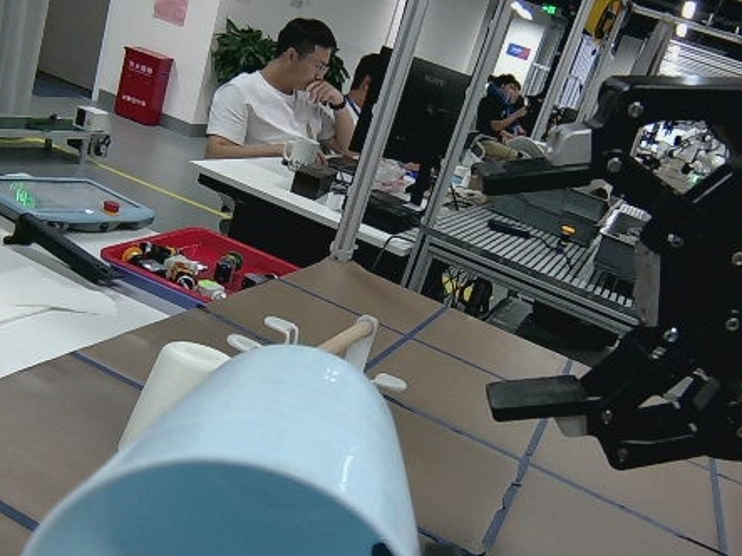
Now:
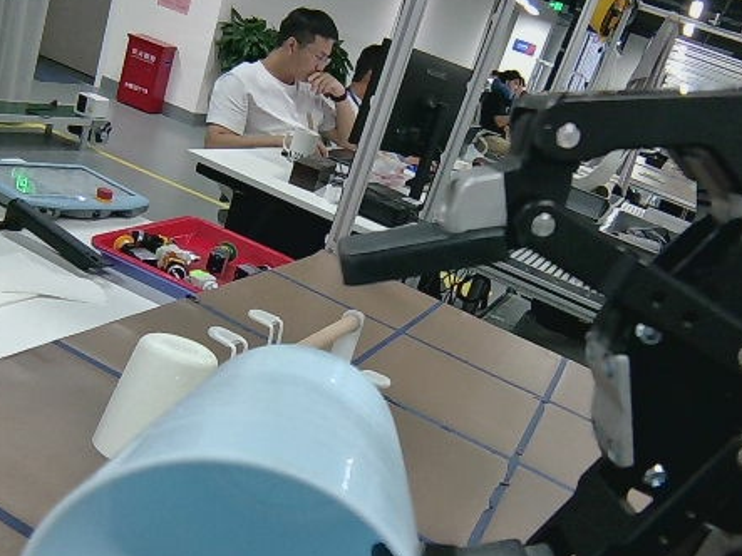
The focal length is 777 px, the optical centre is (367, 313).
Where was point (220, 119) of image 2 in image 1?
[219, 130]
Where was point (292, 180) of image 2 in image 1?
[293, 188]
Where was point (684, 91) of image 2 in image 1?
moved
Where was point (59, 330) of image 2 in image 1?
[73, 342]
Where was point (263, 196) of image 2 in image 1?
[266, 206]
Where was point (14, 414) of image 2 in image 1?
[35, 425]
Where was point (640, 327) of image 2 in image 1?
moved
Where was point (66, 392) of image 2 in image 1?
[85, 402]
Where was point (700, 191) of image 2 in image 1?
moved
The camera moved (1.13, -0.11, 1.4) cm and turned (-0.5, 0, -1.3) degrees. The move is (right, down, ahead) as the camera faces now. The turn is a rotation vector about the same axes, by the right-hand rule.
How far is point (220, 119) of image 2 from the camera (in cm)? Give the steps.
Same point in image 1: (219, 130)
Lens distortion: small
Without the rotation = (219, 130) rotated by (0.5, 0, 1.3) degrees = (223, 120)
Parallax in x = 223 - 220 = 3 px, too small to triangulate
Estimated depth: about 276.9 cm
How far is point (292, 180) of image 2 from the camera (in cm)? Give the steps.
Same point in image 1: (293, 188)
Lens distortion: small
Without the rotation = (293, 188) rotated by (0.5, 0, 1.3) degrees = (296, 179)
Parallax in x = 296 - 292 = 4 px, too small to triangulate
Estimated depth: about 218.7 cm
